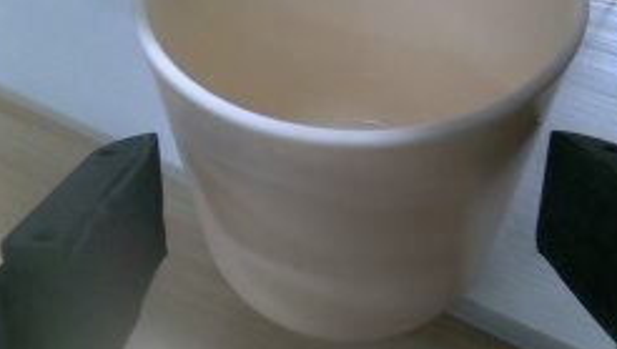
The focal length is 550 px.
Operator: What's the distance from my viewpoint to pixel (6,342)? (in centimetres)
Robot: 5.8
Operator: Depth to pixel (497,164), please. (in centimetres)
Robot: 8.2
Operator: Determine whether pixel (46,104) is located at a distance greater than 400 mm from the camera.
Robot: no
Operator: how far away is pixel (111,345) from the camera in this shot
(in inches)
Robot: 3.2
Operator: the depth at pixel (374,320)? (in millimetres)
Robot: 135
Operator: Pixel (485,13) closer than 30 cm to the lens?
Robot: yes
